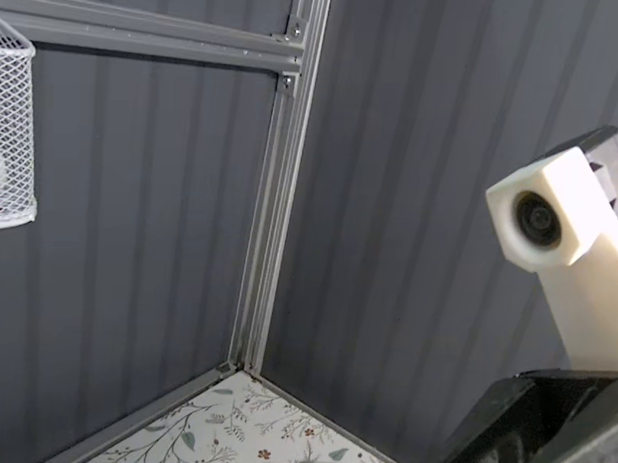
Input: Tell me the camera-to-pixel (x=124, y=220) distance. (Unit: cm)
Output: 66.2
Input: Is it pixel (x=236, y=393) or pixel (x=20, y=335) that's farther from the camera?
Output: pixel (x=236, y=393)
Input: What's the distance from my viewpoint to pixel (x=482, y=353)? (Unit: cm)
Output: 67.6
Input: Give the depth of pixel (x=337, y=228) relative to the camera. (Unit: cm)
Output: 78.5
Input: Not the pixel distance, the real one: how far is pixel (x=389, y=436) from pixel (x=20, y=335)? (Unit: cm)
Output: 47.9
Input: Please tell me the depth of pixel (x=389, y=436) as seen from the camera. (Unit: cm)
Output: 80.0
